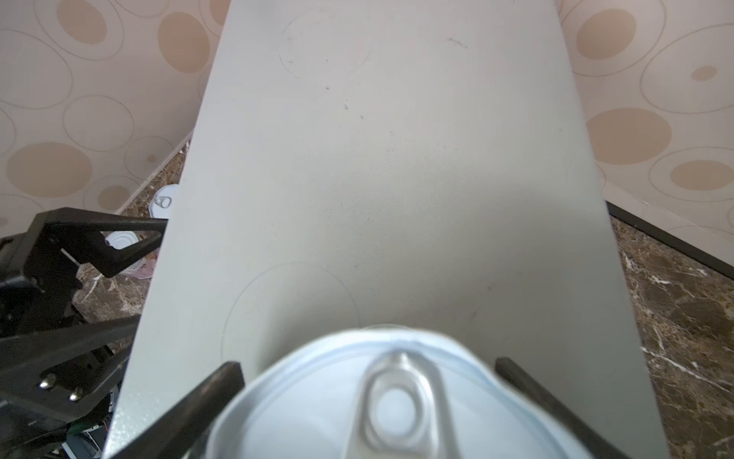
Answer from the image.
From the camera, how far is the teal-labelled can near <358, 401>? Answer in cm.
~8.9 cm
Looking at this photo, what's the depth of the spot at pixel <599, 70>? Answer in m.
~0.356 m
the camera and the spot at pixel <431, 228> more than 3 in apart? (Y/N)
Y
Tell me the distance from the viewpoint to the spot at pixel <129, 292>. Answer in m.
~0.496 m
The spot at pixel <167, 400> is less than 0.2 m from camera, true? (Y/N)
Y
